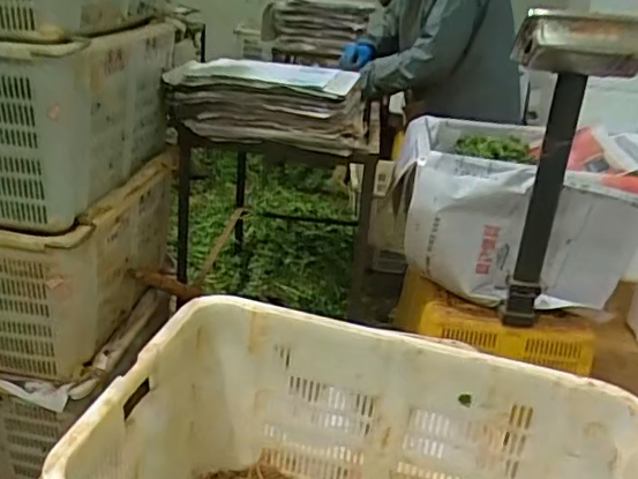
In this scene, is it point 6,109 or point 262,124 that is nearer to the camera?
point 6,109

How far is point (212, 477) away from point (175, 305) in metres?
0.69

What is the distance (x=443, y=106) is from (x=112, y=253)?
5.011ft

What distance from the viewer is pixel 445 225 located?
5.236 ft

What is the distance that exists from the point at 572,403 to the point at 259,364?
46.4cm

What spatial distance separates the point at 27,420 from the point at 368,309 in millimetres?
1440

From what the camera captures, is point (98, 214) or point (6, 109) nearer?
point (6, 109)

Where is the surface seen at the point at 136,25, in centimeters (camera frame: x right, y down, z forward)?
(-39.4, -46.2, 136.6)

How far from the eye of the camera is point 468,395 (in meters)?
0.99

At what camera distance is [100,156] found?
1.30 metres

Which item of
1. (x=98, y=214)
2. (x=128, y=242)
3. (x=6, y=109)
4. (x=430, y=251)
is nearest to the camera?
(x=6, y=109)

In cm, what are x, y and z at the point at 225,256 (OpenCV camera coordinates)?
(-37.4, 6.9, 256.7)

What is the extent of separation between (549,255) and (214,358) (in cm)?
93.9

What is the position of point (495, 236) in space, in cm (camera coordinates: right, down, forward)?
(42.6, -0.9, 160.7)

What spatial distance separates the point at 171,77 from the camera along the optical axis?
1552mm

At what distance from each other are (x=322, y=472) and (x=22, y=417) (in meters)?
0.69

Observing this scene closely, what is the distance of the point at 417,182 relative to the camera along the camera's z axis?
1.61 m

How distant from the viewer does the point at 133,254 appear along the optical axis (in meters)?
1.48

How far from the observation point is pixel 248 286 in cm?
257.7

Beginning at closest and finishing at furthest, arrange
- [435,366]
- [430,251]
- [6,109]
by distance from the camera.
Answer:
[435,366] → [6,109] → [430,251]

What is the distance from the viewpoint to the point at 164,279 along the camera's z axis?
1.62 m

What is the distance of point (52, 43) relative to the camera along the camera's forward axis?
3.574ft

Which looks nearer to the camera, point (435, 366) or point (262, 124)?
point (435, 366)
